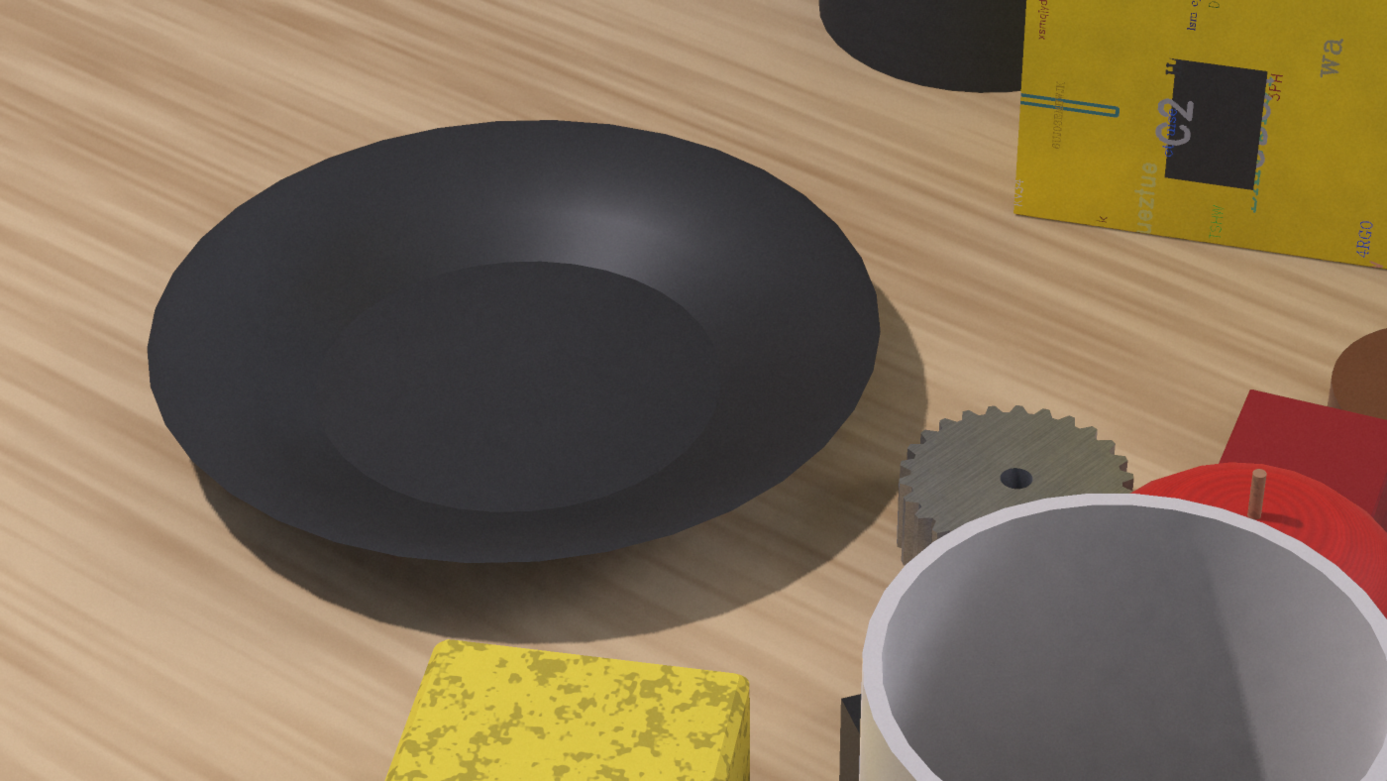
[request] Find the depth of the plate at pixel 513,341.
[reply] Roughly 0.708 meters.
[request] If I drew a straight line from pixel 69,156 to the plate at pixel 513,341, how long would it be?
[reply] Around 0.146 meters, point to point.
[request] Which one is deeper in the image, pixel 777,167 or pixel 841,640?
[reply] I think pixel 777,167.
